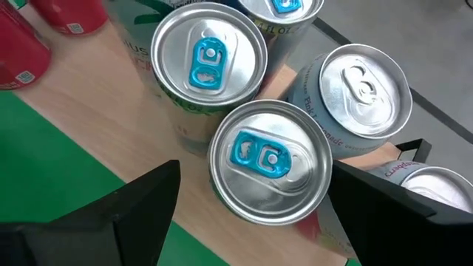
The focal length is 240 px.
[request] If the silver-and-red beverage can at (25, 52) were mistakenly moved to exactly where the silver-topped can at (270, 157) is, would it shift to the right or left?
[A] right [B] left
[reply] A
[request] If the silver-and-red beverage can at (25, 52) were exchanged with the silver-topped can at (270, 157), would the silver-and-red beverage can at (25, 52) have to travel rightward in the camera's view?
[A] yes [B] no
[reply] A
